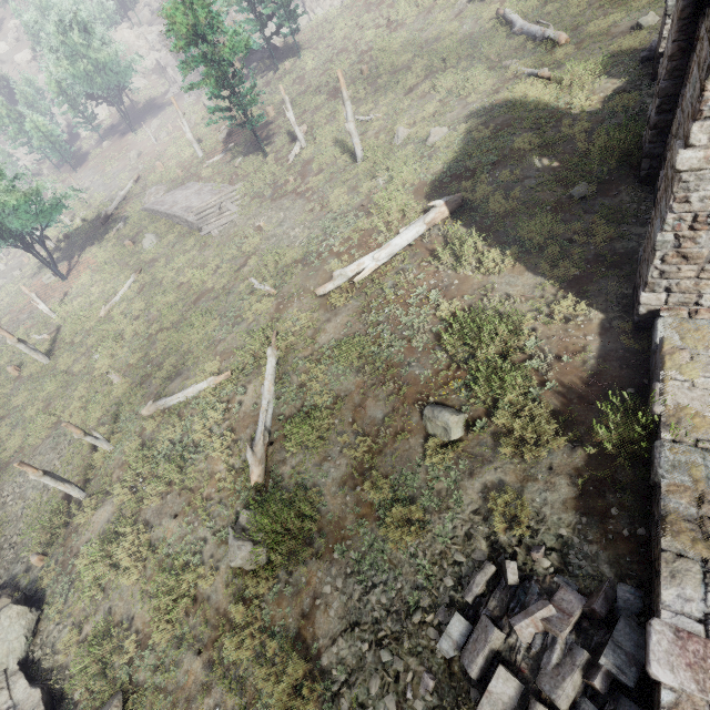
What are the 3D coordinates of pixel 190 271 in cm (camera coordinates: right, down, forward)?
(-908, -462, 1956)

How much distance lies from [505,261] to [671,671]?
335 inches

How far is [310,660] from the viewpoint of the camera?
21.4ft

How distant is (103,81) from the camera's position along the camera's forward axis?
45.5 m

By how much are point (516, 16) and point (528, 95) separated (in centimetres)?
800

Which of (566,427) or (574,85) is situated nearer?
(566,427)

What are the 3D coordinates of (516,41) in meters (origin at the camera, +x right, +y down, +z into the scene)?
(7.54, -14.65, 16.59)

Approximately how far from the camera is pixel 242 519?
858 centimetres

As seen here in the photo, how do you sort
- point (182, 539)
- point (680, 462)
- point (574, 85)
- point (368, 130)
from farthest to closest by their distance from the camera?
point (368, 130) → point (574, 85) → point (182, 539) → point (680, 462)

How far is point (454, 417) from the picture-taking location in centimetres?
750

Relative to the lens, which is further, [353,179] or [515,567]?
[353,179]

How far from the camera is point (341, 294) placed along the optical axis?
38.6ft

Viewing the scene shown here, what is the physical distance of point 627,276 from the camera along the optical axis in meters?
8.16

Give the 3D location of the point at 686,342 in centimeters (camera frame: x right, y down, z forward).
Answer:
(561, -22, 602)

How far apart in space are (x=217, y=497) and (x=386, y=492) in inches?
188

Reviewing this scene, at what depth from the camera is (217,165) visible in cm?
2841

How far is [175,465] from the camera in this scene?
1049cm

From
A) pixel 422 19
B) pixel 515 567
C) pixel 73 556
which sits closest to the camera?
pixel 515 567

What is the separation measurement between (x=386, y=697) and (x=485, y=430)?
4795 millimetres

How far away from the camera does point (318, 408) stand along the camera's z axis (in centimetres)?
945

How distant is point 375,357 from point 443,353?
1.84 meters

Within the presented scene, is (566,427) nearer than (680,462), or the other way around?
(680,462)

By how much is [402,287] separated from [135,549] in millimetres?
10346
